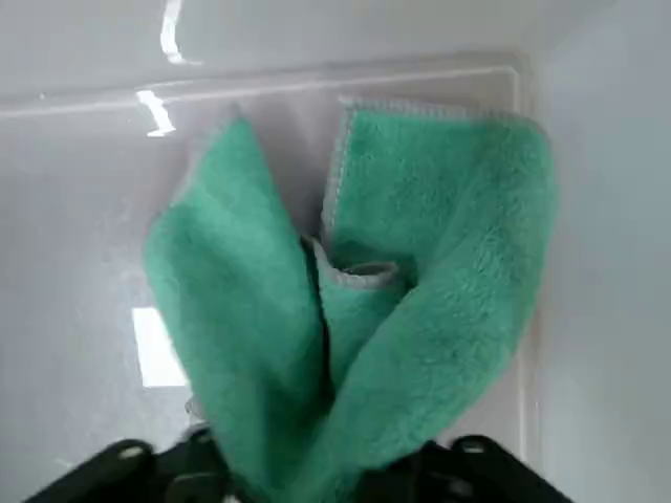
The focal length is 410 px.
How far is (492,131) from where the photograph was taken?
5.31 inches

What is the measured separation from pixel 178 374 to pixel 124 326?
31 millimetres

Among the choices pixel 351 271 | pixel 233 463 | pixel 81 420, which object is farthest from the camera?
pixel 81 420

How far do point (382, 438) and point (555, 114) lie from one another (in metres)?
0.134

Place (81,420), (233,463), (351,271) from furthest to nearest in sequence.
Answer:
(81,420) → (351,271) → (233,463)

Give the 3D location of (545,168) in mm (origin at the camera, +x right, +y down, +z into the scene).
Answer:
(65, -26, 125)

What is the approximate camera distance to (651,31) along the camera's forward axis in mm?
149

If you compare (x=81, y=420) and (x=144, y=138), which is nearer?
(x=144, y=138)

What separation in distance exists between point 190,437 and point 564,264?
5.90 inches

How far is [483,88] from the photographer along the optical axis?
0.496ft

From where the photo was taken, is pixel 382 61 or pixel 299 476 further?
pixel 382 61

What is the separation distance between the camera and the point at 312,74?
0.509 ft

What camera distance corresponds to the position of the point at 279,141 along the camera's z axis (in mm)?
156

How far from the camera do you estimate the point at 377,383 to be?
107 millimetres

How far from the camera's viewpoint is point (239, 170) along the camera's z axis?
131 millimetres

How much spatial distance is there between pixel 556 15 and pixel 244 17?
4.58 inches

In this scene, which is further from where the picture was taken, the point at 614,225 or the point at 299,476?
the point at 614,225

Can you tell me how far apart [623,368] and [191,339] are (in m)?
0.171

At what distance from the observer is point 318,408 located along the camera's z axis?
13.5 cm

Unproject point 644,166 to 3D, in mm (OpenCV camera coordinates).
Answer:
(119, -34, 156)

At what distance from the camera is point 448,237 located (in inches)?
5.27

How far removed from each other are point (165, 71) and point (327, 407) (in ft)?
0.458

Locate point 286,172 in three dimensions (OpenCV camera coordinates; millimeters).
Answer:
(-19, -31, 157)
